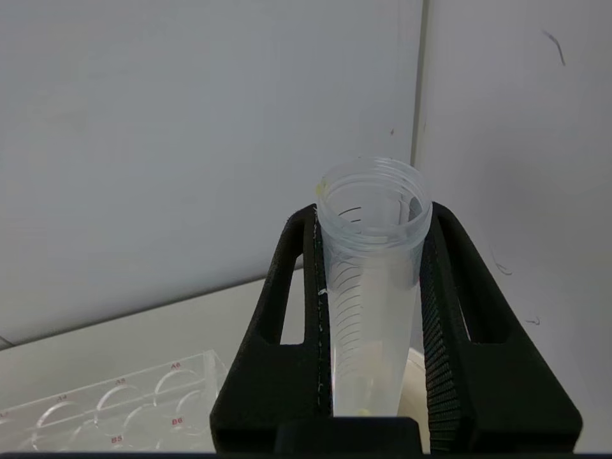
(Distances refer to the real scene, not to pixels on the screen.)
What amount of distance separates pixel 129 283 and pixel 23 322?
0.331 ft

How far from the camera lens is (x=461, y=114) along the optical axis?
25.9cm

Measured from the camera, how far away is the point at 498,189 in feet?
0.788

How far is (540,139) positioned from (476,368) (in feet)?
0.465

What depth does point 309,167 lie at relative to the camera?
1.104 feet

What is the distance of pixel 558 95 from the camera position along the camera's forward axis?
173mm

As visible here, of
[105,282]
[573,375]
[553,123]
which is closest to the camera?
[553,123]

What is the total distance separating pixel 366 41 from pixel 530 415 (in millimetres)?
248

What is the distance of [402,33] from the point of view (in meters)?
0.273

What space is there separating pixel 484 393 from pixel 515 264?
7.03 inches

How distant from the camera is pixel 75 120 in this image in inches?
10.44

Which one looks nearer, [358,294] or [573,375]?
[358,294]

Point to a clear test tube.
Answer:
(368, 287)

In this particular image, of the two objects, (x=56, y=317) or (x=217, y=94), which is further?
(x=56, y=317)

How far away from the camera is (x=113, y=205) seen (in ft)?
1.040

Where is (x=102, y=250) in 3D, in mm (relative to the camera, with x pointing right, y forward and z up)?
(-163, 346, -17)

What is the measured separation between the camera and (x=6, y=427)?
0.900 ft

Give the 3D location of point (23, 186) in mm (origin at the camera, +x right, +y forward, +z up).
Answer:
(-187, 289, 29)
